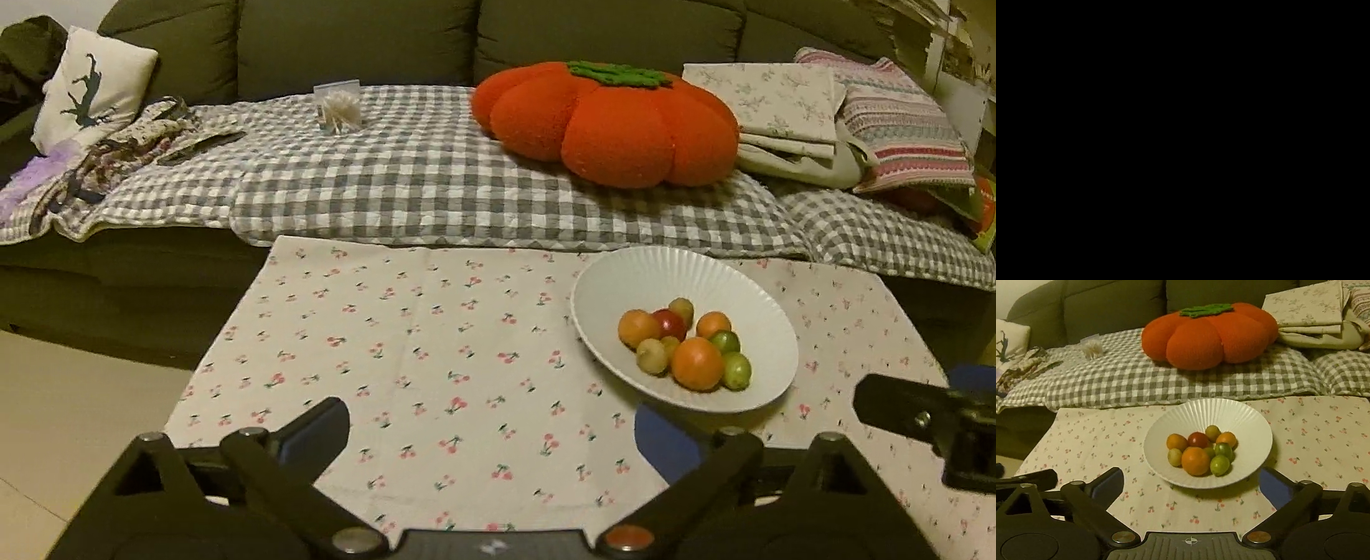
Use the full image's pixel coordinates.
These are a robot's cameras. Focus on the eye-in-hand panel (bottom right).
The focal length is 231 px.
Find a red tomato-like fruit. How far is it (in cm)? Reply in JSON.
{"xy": [1198, 439], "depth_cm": 38.2}
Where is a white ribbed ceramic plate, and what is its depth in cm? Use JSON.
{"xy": [1256, 435], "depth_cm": 37.3}
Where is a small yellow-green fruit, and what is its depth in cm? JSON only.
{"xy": [1174, 457], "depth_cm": 34.7}
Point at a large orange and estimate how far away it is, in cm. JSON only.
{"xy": [1195, 461], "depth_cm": 32.1}
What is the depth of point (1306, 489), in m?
0.08
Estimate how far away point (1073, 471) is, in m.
0.40
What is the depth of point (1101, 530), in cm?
5.9
